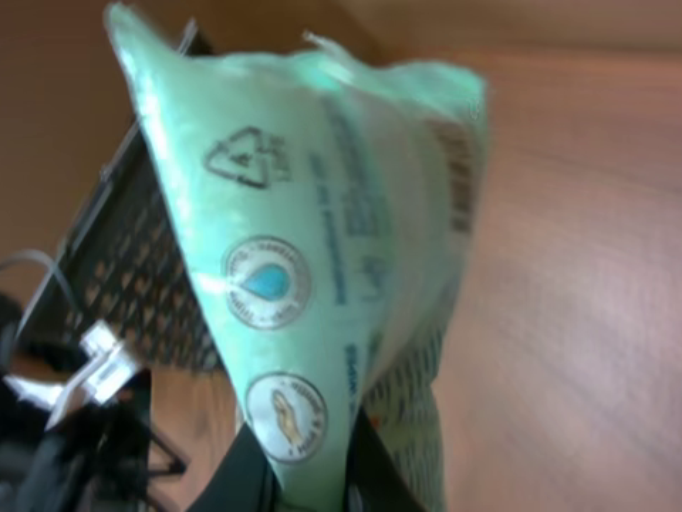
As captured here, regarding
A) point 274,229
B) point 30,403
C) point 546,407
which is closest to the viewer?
point 274,229

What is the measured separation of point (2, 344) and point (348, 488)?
0.351m

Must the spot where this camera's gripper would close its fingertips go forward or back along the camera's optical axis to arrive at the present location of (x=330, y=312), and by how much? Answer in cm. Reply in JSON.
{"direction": "back", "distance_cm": 2.1}

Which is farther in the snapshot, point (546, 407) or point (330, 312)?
point (546, 407)

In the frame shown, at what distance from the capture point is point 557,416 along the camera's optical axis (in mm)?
291

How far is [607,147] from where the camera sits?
13.81 inches

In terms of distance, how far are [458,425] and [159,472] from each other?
25.6 centimetres

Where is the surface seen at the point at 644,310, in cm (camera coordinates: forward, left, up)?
(28.1, -17.8, -3.2)

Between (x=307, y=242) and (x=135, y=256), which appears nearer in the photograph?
(x=307, y=242)

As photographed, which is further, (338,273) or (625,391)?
(625,391)

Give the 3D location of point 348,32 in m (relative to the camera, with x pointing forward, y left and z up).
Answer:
(0.752, -0.012, 0.366)

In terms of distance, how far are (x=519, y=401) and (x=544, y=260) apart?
0.105 m

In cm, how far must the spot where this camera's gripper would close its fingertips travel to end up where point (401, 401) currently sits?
2.4

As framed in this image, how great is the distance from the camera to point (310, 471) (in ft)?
0.235

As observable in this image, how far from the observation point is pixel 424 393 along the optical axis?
11.3 centimetres

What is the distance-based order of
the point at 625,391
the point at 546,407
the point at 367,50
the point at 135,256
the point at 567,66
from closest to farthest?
the point at 625,391 → the point at 546,407 → the point at 567,66 → the point at 135,256 → the point at 367,50

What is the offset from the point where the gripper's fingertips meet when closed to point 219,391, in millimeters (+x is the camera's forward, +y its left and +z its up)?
(571, 172, -164)

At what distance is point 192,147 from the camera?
0.227 feet

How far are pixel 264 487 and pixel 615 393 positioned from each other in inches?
10.74

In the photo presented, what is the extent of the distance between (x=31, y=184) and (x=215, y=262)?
89.6 centimetres

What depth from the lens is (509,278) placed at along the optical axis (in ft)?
1.199

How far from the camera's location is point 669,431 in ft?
0.806

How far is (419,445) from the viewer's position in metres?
0.114

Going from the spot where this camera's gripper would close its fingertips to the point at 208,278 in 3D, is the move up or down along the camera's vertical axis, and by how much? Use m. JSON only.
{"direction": "up", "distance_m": 0.031}

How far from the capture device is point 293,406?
0.233ft

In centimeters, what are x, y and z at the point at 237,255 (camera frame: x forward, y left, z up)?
(6.9, 1.6, 0.0)

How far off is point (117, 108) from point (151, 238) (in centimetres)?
40.2
